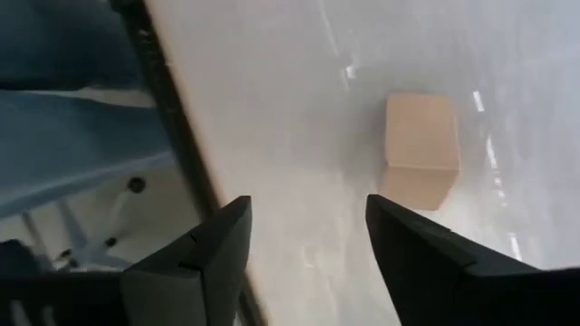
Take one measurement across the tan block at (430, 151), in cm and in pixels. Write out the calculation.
Physical size ≈ 3.2 cm
Endpoints: (384, 148), (459, 154)
Size in pixels = √((459 − 384)² + (154 − 148)²) = 75 px
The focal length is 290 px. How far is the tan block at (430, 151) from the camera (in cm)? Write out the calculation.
Depth = focal length × physical size / size in pixels = 290 × 3.2 / 75 = 12.4 cm
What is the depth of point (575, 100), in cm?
13.2
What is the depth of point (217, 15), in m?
0.171
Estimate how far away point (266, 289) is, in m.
0.204
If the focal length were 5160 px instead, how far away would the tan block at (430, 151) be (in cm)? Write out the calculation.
Depth = focal length × physical size / size in pixels = 5160 × 3.2 / 75 = 220.2 cm
